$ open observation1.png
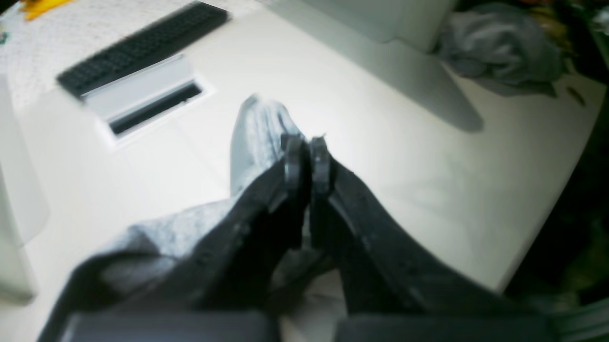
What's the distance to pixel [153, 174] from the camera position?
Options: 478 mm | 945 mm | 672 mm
478 mm
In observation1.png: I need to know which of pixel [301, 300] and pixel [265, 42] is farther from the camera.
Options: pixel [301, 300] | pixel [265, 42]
pixel [265, 42]
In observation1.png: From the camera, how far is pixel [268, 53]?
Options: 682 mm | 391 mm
682 mm
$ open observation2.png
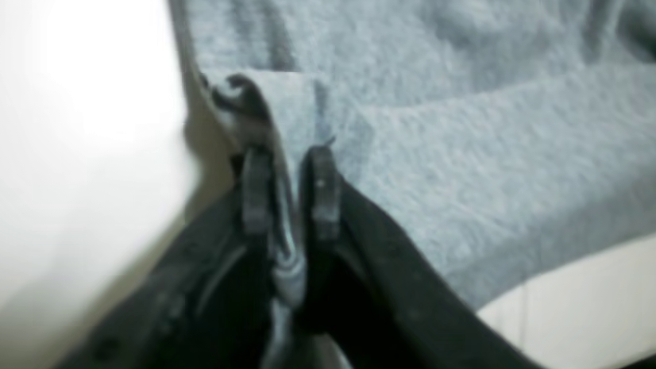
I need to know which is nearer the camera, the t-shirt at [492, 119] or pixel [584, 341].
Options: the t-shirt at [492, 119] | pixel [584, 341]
the t-shirt at [492, 119]
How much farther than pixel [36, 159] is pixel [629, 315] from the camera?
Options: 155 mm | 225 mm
155 mm
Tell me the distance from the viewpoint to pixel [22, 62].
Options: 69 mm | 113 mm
113 mm
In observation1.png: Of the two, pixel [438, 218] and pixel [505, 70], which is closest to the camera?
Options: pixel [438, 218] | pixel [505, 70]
pixel [438, 218]
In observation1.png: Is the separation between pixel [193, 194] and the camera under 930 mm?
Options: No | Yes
Yes
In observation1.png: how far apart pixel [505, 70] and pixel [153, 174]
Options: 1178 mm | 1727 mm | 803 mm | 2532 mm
803 mm
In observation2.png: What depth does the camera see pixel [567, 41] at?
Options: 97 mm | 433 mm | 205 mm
205 mm
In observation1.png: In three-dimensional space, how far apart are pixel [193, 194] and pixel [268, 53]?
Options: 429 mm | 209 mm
429 mm
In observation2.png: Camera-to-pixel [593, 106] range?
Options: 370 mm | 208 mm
208 mm
